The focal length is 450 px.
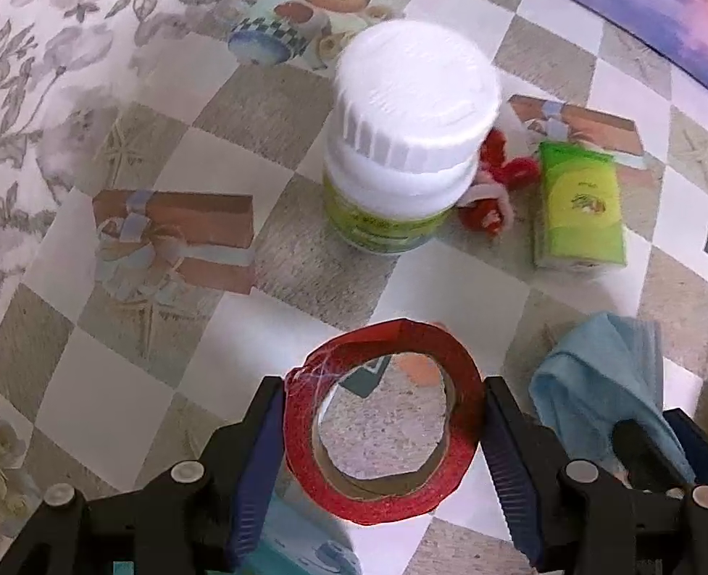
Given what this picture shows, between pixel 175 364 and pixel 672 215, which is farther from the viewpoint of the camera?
pixel 672 215

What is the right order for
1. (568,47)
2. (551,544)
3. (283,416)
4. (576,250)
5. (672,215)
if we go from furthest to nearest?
(568,47) > (672,215) > (576,250) > (283,416) > (551,544)

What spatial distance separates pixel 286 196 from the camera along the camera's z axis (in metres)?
0.218

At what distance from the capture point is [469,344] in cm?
20.5

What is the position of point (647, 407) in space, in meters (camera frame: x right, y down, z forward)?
(0.118, 0.050, 0.147)

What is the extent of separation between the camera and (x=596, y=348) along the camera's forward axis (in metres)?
0.171

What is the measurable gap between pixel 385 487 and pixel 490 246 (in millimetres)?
139

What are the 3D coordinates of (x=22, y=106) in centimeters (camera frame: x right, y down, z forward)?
(-23.4, -12.2, 22.7)

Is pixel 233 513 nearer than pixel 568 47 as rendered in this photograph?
Yes

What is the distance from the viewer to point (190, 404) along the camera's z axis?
194 millimetres

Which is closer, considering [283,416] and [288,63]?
[283,416]

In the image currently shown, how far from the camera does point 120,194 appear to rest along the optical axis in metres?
0.215

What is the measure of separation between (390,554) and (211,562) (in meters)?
0.146

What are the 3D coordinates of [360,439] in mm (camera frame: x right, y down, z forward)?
(2, 69, 194)

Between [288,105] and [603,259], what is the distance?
0.607 feet

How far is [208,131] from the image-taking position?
0.224m

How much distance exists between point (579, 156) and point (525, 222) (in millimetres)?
47

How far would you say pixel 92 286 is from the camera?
203mm

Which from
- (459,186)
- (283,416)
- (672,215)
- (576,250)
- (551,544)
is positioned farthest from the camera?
(672,215)

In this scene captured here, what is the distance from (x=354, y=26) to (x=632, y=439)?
10.69 inches

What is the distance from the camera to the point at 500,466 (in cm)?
9.5

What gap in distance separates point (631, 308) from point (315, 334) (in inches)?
6.73

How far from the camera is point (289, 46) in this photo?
0.240 meters
